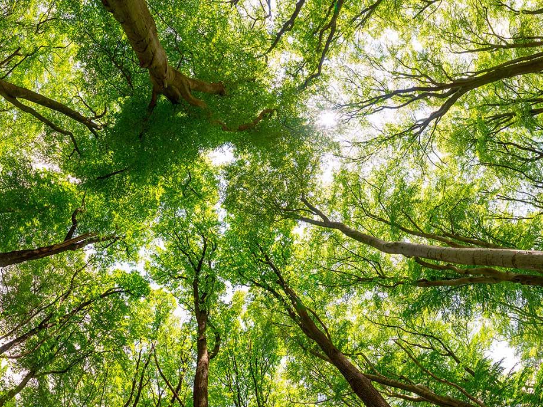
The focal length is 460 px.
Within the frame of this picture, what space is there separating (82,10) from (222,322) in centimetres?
616

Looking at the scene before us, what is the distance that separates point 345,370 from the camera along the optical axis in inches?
224

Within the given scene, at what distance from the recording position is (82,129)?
27.4ft

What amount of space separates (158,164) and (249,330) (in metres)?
4.01

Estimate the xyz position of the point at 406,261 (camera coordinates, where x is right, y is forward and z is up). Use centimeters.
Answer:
(246, 888, -108)

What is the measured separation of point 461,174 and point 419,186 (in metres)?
0.81

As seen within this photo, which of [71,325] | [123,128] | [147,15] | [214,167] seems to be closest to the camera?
[147,15]

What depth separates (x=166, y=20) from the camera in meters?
6.87

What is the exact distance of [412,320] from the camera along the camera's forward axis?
9815mm

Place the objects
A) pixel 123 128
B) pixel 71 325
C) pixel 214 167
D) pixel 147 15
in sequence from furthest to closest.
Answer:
pixel 214 167 → pixel 71 325 → pixel 123 128 → pixel 147 15

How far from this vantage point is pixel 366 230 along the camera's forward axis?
9.48 metres

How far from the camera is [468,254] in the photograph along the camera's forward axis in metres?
4.84

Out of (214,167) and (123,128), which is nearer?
(123,128)

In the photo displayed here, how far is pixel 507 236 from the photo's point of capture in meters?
7.18

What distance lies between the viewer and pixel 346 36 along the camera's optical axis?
6.94m

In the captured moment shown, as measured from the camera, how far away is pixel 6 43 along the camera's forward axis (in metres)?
7.06

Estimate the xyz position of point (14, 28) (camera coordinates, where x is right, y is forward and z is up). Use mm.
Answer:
(-4212, 7094, 2877)

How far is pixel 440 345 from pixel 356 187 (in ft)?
15.8

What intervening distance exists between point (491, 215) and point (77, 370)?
25.9 feet

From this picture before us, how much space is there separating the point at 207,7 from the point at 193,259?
15.5 ft

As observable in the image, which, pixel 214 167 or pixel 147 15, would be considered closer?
pixel 147 15

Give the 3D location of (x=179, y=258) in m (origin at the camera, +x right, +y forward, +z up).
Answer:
(-1.95, 9.49, -1.15)
